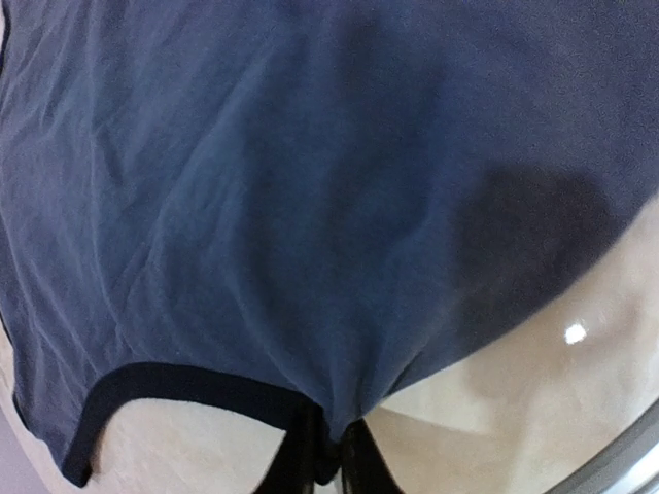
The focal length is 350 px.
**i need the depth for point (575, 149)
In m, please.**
I'd estimate 0.064 m.

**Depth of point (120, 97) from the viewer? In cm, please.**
The depth is 12.1 cm.

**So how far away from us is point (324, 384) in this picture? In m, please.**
0.091 m from the camera.

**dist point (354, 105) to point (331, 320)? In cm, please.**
Just about 5.4 cm.

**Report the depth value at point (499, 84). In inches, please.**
2.7 in from the camera.

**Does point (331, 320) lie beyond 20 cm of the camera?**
No.

